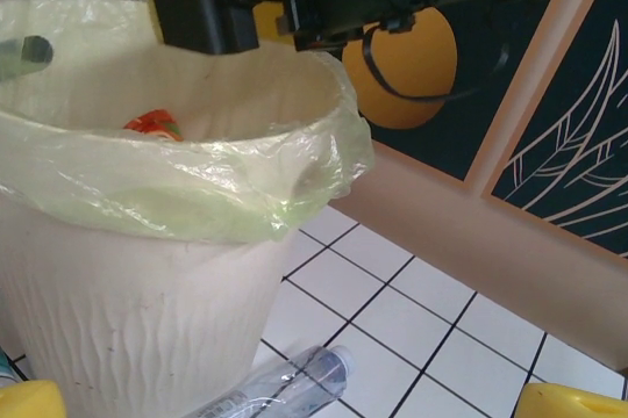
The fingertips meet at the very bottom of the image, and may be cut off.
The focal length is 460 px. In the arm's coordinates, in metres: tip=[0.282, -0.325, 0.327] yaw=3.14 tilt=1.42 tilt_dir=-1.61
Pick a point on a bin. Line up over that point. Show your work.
Bin: pixel (136, 317)
Spot straight below the gripper: below the image
Error right in the image ≈ -0.068 m
Error up in the image ≈ 0.148 m
Image right, in the arm's axes = (cos(yaw), sin(yaw)) = (cos(3.14), sin(3.14)) = (-1.000, 0.002)
Image up, in the arm's axes = (-sin(yaw), cos(yaw)) = (-0.002, -1.000)
Move = error right × image right + error up × image up = -0.068 × (-1.000, 0.002) + 0.148 × (-0.002, -1.000) = (0.068, -0.148) m
Goal = tip + move = (0.282, -0.325) + (0.068, -0.148) = (0.350, -0.473) m
Distance to move = √(0.068² + (-0.148)²) = 0.163 m
Lined up to begin with (within 0.02 m)? 0.163 ≥ 0.02, so no
